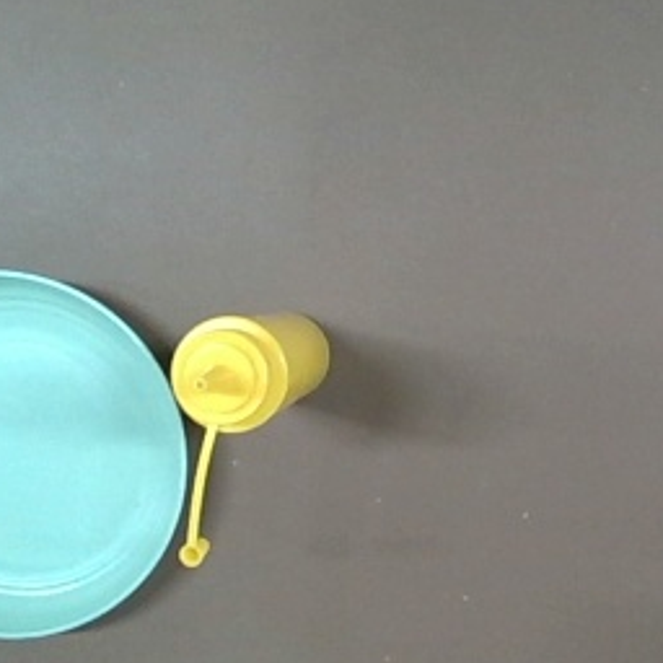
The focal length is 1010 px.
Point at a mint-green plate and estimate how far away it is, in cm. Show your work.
Position in the image: (1, 423)
Opposite edges: (1, 273), (1, 635)
Span in pixels = 635 − 273 = 362 px
True span ≈ 19.7 cm
Distance from the camera = focal length × true span / span in pixels = 1010 × 19.7 / 362 = 55.0 cm
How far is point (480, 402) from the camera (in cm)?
54.8
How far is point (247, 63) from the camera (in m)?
0.53
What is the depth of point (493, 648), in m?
0.56
